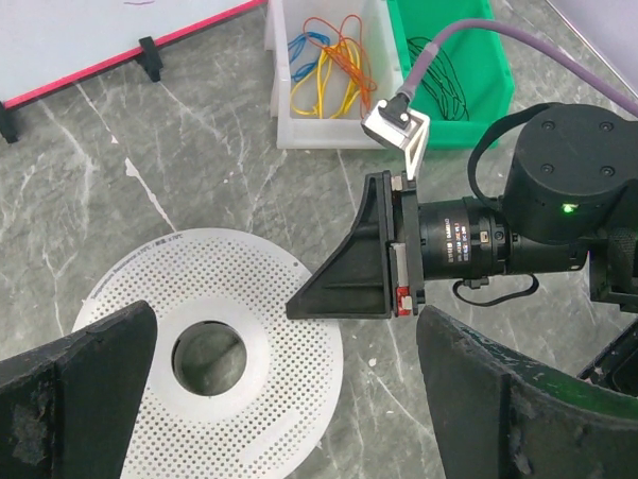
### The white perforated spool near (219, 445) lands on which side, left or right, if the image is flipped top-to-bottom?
left

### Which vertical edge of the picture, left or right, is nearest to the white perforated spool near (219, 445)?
left

